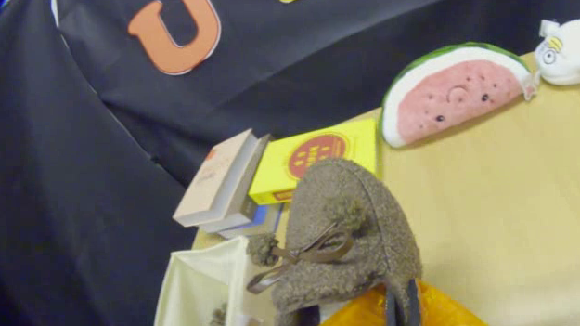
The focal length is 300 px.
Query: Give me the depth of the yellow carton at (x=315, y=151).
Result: Roughly 59.8 centimeters.
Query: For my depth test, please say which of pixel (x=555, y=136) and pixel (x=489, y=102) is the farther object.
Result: Pixel (x=489, y=102).
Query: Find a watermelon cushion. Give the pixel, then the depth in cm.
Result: (x=457, y=93), 43.0 centimeters
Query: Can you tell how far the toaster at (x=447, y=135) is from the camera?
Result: Not found.
